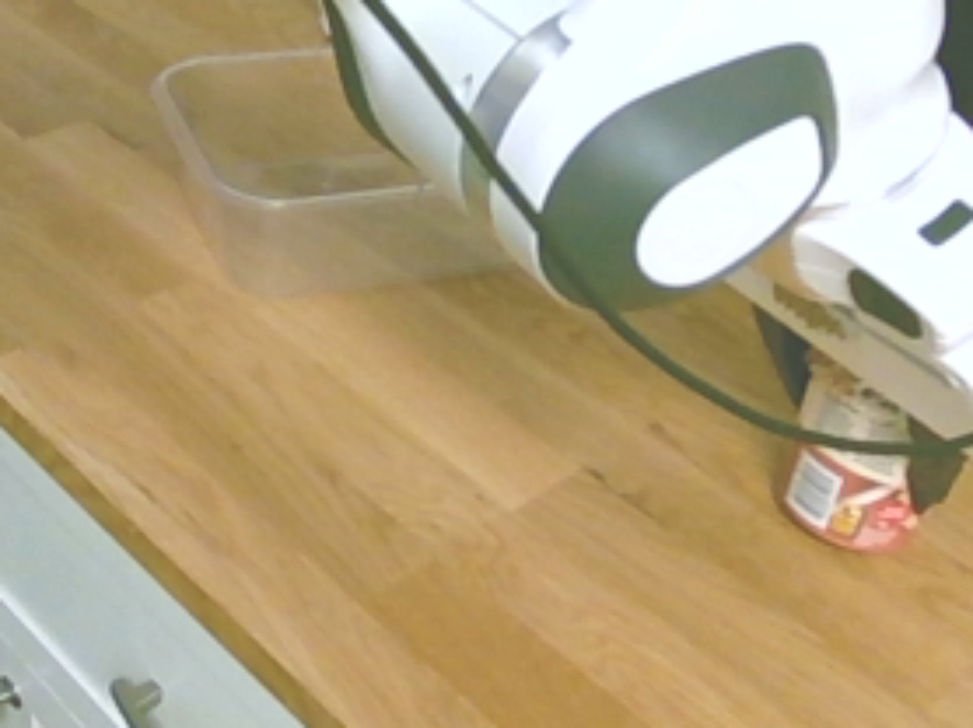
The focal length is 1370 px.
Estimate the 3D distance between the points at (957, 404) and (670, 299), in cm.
14.9
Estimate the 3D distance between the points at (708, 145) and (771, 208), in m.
0.041
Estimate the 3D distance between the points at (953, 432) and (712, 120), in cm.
20.1
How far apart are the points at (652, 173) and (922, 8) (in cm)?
10.9
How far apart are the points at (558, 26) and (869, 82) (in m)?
0.103
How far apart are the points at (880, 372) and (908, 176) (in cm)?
10.5
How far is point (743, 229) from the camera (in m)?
0.433
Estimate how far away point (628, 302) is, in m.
0.440
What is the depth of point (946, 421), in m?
0.529
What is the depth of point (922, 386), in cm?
52.9
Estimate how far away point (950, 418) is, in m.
0.525
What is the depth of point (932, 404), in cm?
53.1
